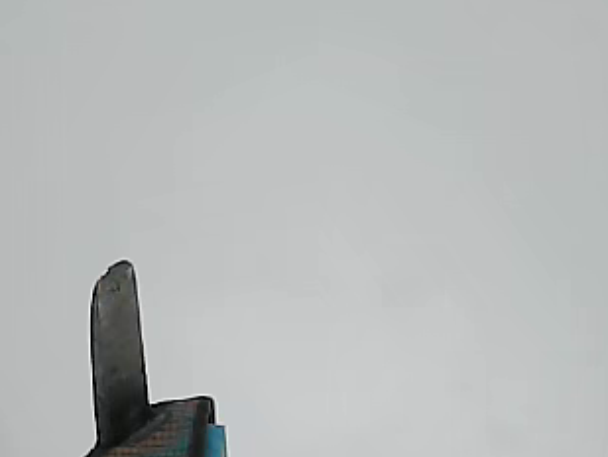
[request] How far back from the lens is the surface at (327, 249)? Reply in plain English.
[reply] The estimated depth of the surface at (327, 249) from the camera is 295 millimetres.
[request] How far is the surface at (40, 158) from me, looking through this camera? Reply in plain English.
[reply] The surface at (40, 158) appears at a camera distance of 308 millimetres.
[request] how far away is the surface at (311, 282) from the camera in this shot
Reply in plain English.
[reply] In this image, the depth of the surface at (311, 282) is roughly 293 millimetres.
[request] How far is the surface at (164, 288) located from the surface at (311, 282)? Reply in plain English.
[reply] From the surface at (164, 288) to the surface at (311, 282) it is 32 millimetres.
